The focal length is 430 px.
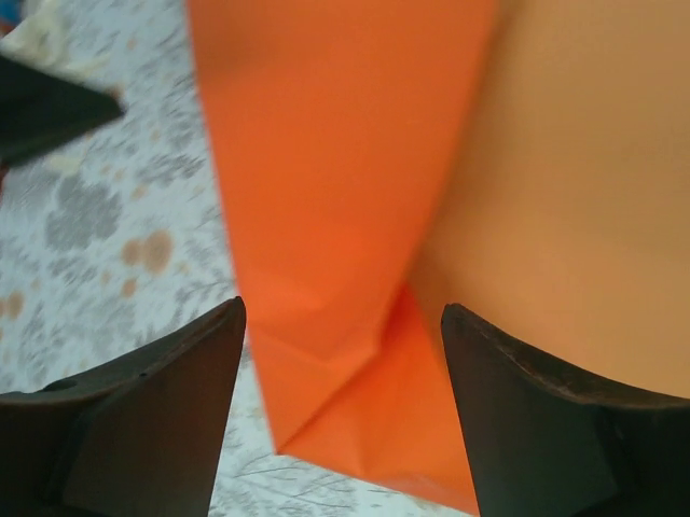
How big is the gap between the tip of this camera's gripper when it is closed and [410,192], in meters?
0.149

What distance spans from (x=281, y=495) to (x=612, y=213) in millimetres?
308

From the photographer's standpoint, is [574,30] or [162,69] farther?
[162,69]

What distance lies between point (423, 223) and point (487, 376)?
184 mm

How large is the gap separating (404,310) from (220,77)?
0.804 ft

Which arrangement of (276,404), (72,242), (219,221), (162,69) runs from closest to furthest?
(276,404)
(219,221)
(162,69)
(72,242)

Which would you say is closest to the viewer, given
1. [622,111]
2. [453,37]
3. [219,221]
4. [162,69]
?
[622,111]

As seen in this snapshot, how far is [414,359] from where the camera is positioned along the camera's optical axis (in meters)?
0.273

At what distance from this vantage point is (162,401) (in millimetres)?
85

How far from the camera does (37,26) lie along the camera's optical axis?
620 millimetres

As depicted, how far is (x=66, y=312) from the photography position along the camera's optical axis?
0.498 meters

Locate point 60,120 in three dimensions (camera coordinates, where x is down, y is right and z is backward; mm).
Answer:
(-75, -157, -230)

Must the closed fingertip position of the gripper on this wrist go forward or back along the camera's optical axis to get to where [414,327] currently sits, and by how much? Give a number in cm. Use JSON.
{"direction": "forward", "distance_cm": 12.9}

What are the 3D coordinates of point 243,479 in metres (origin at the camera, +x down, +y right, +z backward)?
(0.185, -0.086, -0.348)

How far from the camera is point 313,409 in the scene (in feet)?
0.965

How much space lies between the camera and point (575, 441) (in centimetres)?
6.3

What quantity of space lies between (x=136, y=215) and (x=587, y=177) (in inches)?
16.79

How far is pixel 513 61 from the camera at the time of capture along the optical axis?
0.286 metres

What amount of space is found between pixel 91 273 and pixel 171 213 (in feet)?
0.468

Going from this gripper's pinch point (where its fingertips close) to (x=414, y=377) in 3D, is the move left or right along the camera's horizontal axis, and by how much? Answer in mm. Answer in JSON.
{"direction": "right", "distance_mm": 45}

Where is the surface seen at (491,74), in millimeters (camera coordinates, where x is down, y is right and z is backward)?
(-126, 99, -291)

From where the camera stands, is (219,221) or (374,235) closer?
(374,235)

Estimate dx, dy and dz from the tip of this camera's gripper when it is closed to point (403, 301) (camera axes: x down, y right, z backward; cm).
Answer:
(1.0, 4.0, -13.5)

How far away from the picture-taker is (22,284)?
0.555m

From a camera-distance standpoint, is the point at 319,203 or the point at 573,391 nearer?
the point at 573,391

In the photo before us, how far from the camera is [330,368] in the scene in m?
0.283

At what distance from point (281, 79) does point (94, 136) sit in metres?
0.331
